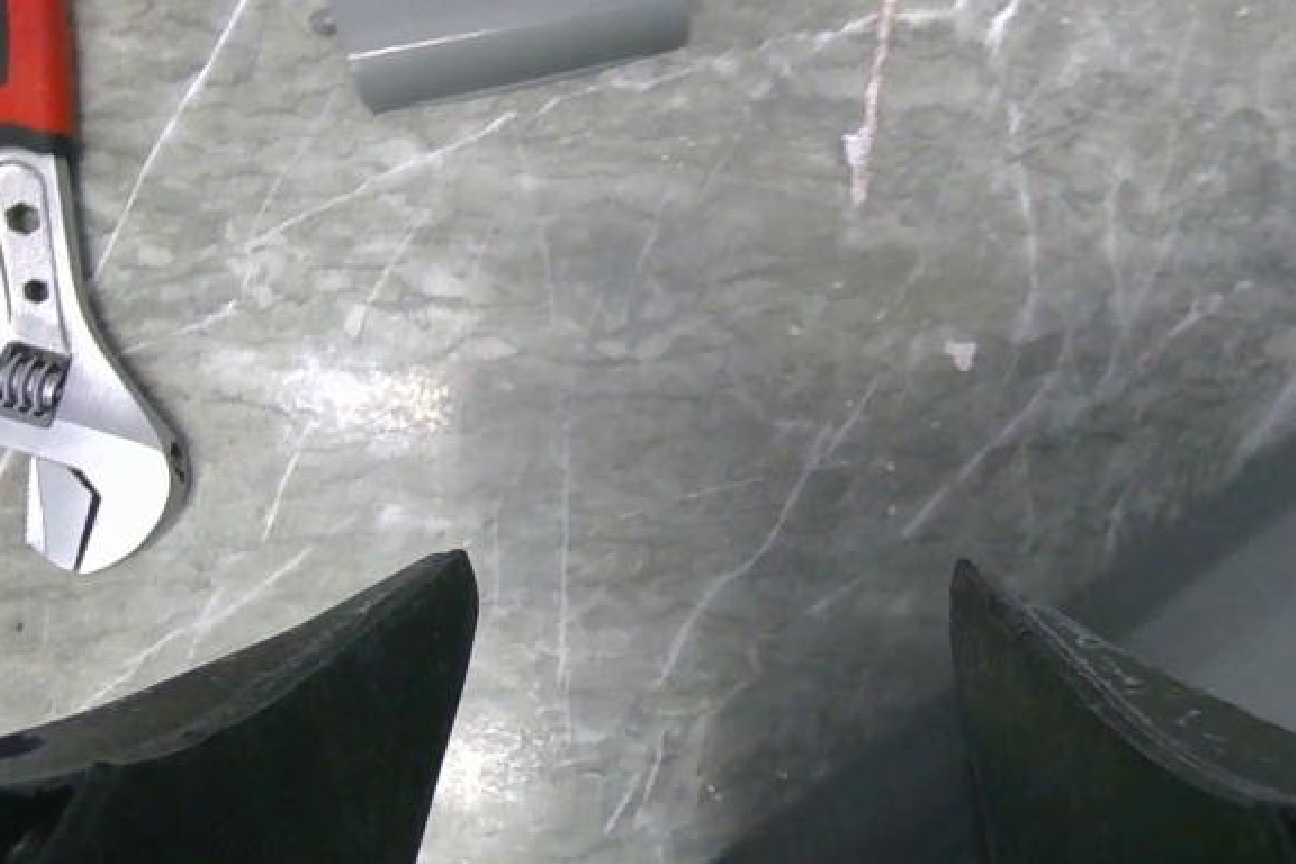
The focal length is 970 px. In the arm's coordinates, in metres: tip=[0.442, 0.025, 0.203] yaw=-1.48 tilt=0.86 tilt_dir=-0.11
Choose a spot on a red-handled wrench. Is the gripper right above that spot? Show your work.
Red-handled wrench: pixel (39, 394)
Where the gripper would land: (613, 489)
Error right in the picture: about -0.170 m
Error up in the picture: about 0.030 m
Picture right, in the arm's axes = (cos(yaw), sin(yaw)) = (cos(-1.48), sin(-1.48)) = (0.091, -0.996)
Picture up, in the arm's axes = (-sin(yaw), cos(yaw)) = (0.996, 0.091)
Move = error right * picture right + error up * picture up = -0.170 * (0.091, -0.996) + 0.030 * (0.996, 0.091) = (0.014, 0.172) m
Target = tip + move = (0.442, 0.025) + (0.014, 0.172) = (0.456, 0.197) m
Length of the move = sqrt(0.014^2 + 0.172^2) = 0.173 m
Lined up (within 0.02 m)? 0.173 >= 0.02, so no
